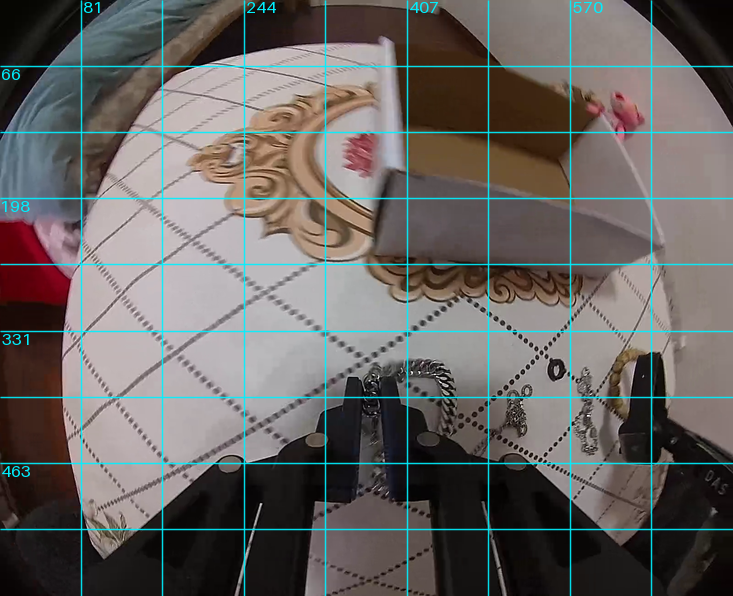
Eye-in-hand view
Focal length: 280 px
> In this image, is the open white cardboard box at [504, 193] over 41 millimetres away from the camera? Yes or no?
yes
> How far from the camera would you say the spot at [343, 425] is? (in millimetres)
82
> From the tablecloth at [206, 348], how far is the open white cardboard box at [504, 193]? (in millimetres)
155
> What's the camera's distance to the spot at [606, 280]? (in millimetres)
167
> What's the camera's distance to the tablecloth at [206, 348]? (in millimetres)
131
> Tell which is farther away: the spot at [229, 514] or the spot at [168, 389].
spot at [168, 389]
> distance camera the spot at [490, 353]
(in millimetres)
144
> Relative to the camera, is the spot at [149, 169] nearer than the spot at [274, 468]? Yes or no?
no
